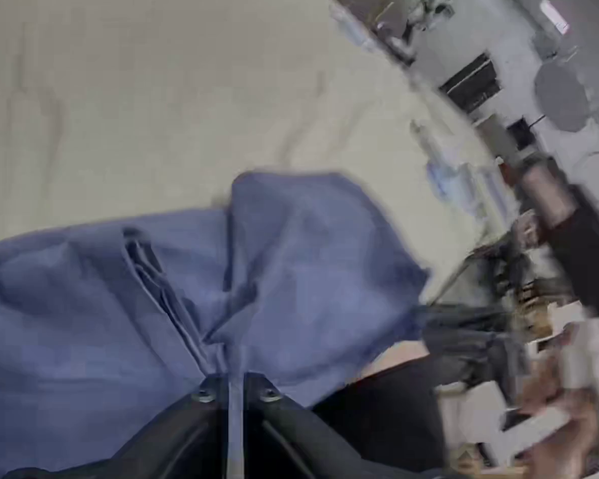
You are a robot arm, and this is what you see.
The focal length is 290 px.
Measured from the camera, the spot at [283, 50] is 36.5 centimetres away.
The distance from the camera to the spot at [147, 41] is 20.5 centimetres.
The estimated depth of the spot at [250, 69] from the camera is 28.5 centimetres.
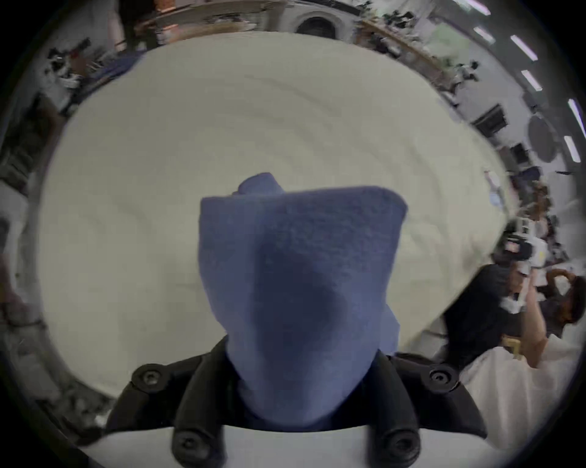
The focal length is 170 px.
Measured from the camera, the spot at [342, 145] is 24.8 centimetres away.
The distance from the camera to the spot at [339, 101] is 28.1 centimetres.
The estimated depth of the spot at [302, 84] from the camera is 27.4 centimetres.
